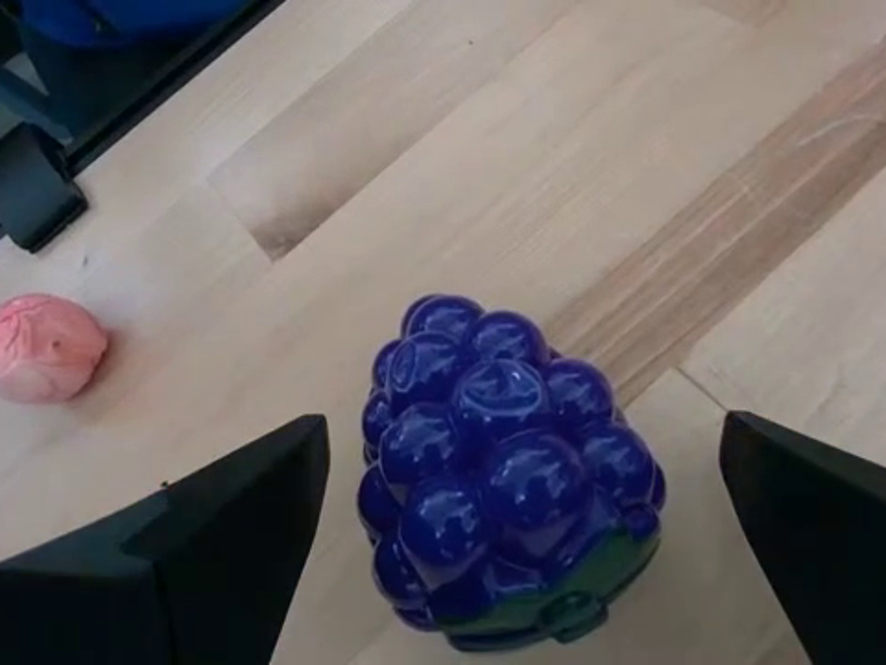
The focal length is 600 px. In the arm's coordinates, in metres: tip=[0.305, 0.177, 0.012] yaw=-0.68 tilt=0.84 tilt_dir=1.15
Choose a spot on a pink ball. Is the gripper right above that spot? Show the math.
Pink ball: pixel (39, 338)
Going straight down, the gripper lands at: (522, 436)
Error right in the picture: about -0.122 m
Error up in the picture: about 0.033 m
Picture right, in the arm's axes = (cos(yaw), sin(yaw)) = (cos(-0.68), sin(-0.68)) = (0.778, -0.629)
Picture up, in the arm's axes = (-sin(yaw), cos(yaw)) = (0.629, 0.778)
Move = error right * picture right + error up * picture up = -0.122 * (0.778, -0.629) + 0.033 * (0.629, 0.778) = (-0.074, 0.102) m
Goal = tip + move = (0.305, 0.177) + (-0.074, 0.102) = (0.231, 0.279) m
Distance to move = sqrt((-0.074)^2 + 0.102^2) = 0.126 m
Lined up (within 0.02 m)? 0.126 >= 0.02, so no
